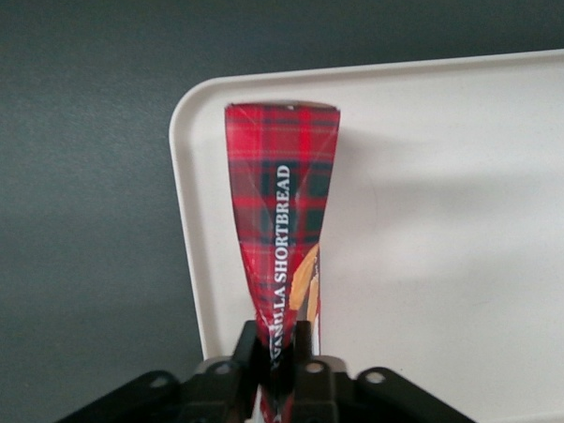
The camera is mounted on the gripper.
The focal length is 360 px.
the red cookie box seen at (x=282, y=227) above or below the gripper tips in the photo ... Above.
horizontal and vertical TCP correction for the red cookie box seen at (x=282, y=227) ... 0.5 cm to the right, 5.7 cm up.
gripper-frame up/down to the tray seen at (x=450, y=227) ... 3.5 cm up.
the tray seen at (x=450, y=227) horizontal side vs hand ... Right.
